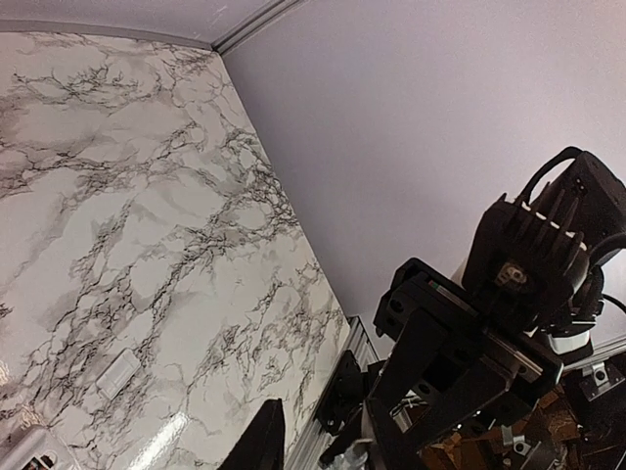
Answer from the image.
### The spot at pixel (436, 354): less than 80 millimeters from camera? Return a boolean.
false

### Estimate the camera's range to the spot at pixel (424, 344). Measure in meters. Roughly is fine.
0.13 meters, roughly.

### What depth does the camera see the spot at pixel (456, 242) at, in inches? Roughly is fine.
It's roughly 26 inches from the lens.

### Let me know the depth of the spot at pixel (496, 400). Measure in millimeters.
Approximately 139 millimeters.

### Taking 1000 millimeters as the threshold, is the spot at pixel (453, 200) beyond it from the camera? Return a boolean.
false

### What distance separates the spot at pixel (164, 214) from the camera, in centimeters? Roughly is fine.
40 centimeters from the camera.

